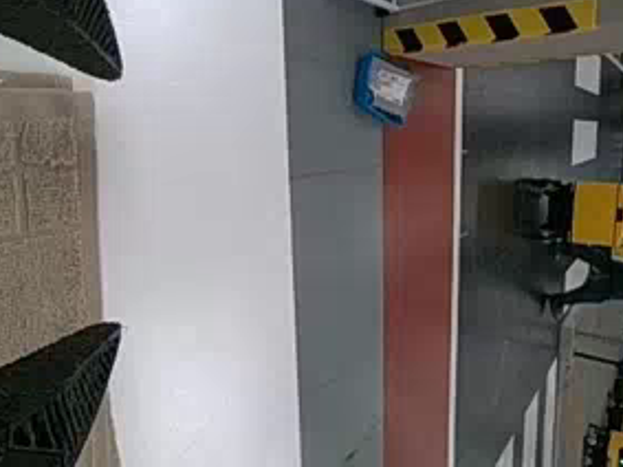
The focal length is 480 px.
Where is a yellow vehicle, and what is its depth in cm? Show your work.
Pixel: (577, 212)
Endpoints: (578, 242), (582, 183)
Size in the image = sqrt((582 - 578)^2 + (242 - 183)^2) = 59 px
Physical size ≈ 50.9 cm
Distance from the camera = focal length * physical size / size in the image = 480 * 50.9 / 59 = 414.1 cm
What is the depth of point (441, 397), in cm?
288.4
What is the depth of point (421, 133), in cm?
241.7
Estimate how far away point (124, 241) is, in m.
0.290
